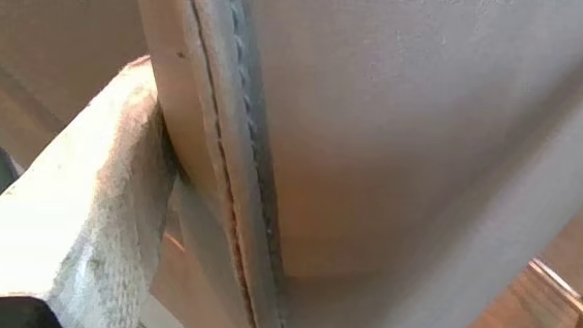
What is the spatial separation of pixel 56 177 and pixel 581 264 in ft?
2.634

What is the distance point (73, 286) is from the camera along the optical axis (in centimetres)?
9.1

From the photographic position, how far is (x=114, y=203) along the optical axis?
0.326ft

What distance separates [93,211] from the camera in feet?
0.317

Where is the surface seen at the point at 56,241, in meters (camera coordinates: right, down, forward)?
(-0.029, 0.010, 0.093)

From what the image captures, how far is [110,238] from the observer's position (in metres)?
0.099

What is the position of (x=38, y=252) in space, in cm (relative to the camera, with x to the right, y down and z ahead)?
(-3.1, 1.1, 9.2)

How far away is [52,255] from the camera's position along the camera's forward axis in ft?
0.298

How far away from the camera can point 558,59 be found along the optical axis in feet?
0.418

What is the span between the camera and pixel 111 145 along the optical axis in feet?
0.350

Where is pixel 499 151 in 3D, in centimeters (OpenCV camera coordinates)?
(4.3, -0.3, 13.4)

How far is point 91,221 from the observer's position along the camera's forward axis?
0.096 meters

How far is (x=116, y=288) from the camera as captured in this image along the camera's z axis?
10.1 centimetres
